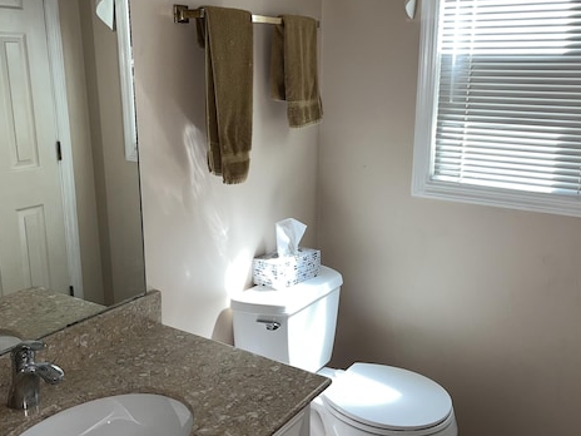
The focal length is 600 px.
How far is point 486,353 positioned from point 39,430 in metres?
1.61

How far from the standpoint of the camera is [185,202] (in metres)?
1.83

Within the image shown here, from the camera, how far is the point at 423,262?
231 centimetres

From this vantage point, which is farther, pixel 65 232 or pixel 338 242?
pixel 338 242

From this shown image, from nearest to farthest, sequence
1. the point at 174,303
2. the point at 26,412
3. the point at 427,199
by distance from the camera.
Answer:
the point at 26,412, the point at 174,303, the point at 427,199

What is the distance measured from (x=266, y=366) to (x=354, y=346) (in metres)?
1.20

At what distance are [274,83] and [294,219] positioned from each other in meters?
0.54

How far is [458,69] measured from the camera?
2105 mm

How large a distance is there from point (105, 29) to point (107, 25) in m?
0.01

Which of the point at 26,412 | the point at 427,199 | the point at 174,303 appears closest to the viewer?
the point at 26,412

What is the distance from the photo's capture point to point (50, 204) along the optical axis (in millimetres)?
1437

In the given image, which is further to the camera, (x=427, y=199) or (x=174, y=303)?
(x=427, y=199)

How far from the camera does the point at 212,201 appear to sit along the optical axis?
1.93 m

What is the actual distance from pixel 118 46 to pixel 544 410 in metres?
1.90

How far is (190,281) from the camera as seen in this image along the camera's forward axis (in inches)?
74.8

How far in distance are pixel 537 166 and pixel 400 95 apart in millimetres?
555

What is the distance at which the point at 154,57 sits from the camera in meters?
1.64

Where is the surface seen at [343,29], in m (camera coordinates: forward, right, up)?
(2.30, 0.21, 0.73)

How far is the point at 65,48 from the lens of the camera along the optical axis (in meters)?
1.42

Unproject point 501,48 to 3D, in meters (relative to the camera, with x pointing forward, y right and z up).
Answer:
(2.02, 0.72, 0.58)

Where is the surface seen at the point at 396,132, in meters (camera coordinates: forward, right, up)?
(2.26, 0.40, 0.33)

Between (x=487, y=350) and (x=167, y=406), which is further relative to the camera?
(x=487, y=350)

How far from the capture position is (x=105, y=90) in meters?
1.53
